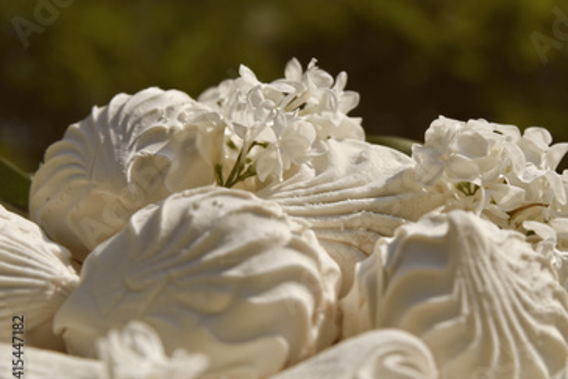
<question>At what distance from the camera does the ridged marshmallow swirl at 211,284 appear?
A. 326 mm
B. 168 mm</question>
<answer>A</answer>
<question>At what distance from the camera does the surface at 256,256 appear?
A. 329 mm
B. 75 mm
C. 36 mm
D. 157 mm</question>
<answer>A</answer>
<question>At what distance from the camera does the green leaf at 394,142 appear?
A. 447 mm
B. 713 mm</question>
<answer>A</answer>
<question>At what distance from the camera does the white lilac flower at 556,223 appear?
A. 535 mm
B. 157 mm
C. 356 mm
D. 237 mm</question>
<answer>C</answer>
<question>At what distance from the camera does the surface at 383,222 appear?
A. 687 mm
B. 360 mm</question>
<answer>B</answer>
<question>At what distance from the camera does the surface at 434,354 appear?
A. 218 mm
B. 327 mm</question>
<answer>B</answer>
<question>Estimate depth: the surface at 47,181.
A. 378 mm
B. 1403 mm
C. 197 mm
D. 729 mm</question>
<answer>A</answer>
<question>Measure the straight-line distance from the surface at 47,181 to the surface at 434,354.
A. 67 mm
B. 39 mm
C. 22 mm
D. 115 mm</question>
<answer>D</answer>
